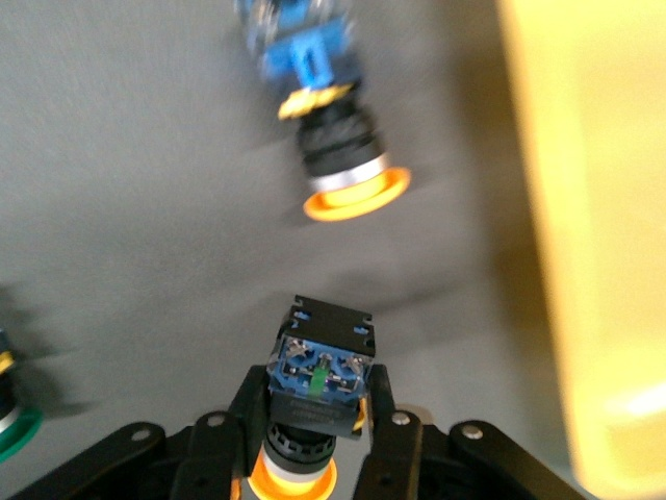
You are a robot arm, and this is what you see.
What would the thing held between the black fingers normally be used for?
It is normally pressed by hand to switch an electrical circuit or machine function.
Could you work out the distance between the grey table located at x=126, y=228 and the yellow button located at x=317, y=388 in metres?
0.104 m.
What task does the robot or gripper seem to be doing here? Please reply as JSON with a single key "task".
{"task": "picking up push-button switches"}
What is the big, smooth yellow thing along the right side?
It looks like part of a yellow plastic bin or tray.
Is the yellow button located at x=317, y=388 nearer the camera than the grey table located at x=126, y=228 is?
Yes.
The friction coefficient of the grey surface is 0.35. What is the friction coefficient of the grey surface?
It is 0.35.
The point at x=208, y=176 is how far from the camera in metres?
0.162 m.
